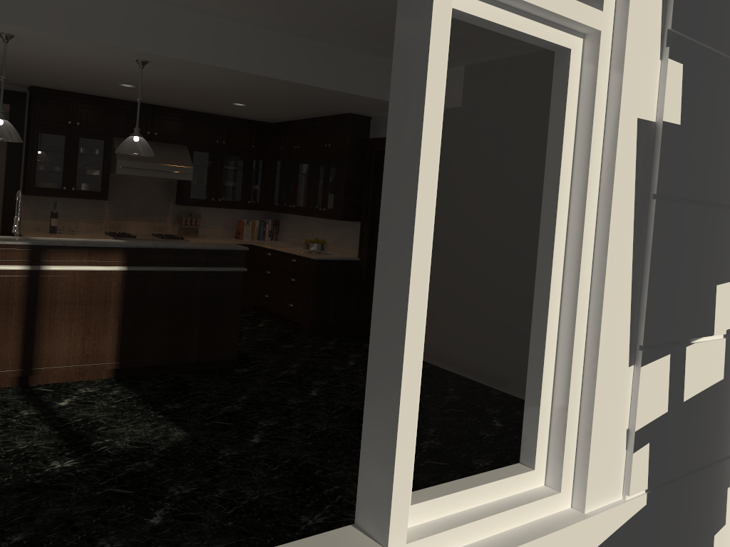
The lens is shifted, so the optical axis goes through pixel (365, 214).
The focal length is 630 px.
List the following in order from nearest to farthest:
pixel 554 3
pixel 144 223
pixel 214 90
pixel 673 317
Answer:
pixel 554 3 → pixel 673 317 → pixel 214 90 → pixel 144 223

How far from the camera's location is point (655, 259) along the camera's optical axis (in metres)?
2.22

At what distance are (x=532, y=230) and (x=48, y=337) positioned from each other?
3.93m

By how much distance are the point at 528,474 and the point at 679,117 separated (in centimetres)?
136

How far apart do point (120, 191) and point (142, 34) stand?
145 inches

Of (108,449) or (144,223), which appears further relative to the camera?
(144,223)

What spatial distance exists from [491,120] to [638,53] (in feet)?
12.4

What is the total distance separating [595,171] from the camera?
6.89ft

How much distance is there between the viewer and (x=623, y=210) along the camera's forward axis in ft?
6.97

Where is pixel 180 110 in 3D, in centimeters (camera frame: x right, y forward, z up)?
(-240, 815, 134)

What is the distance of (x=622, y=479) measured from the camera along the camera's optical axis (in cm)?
223

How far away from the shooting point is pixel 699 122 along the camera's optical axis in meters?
2.35

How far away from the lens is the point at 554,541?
1960 millimetres

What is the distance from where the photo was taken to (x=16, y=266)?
4.53 meters

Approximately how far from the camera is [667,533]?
241 cm

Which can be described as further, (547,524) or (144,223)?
(144,223)

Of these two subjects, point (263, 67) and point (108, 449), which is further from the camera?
point (263, 67)

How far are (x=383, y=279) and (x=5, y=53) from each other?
4197 millimetres

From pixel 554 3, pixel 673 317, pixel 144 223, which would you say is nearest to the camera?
pixel 554 3

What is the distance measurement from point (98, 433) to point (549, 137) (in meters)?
3.31

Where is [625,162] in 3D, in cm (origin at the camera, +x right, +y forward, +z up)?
(88, 211, 17)

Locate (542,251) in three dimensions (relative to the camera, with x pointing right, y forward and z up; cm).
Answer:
(60, 213, -13)

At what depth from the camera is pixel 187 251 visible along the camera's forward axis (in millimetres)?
5243
